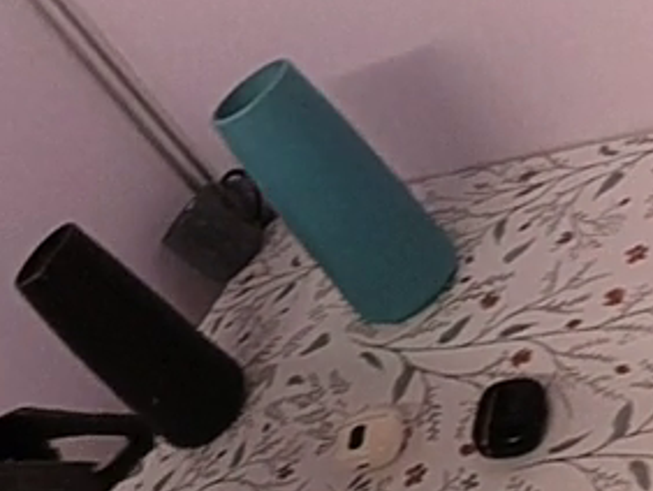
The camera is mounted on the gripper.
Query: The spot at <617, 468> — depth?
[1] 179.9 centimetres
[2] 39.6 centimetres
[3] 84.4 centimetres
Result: 2
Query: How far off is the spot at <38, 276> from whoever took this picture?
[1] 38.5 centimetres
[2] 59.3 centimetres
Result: 2
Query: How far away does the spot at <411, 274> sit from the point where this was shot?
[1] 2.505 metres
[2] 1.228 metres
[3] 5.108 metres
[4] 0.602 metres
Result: 4
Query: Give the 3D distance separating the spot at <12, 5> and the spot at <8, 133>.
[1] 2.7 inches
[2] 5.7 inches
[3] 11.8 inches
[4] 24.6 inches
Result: 2
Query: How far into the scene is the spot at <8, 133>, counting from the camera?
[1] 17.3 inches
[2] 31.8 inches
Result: 2
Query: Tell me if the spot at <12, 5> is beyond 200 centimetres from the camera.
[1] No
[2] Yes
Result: 1
